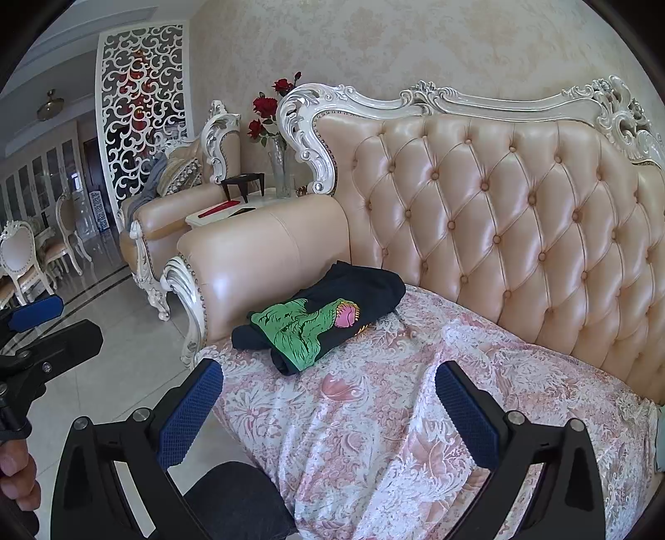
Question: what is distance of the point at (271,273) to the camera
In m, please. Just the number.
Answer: 0.579

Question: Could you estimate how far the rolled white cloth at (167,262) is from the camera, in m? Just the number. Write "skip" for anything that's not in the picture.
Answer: skip

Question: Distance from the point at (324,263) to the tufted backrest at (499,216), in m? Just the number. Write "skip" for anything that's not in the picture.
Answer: 0.469

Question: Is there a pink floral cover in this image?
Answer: Yes.

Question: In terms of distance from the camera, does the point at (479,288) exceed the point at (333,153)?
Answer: No.

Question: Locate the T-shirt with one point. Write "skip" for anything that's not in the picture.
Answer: (320,318)

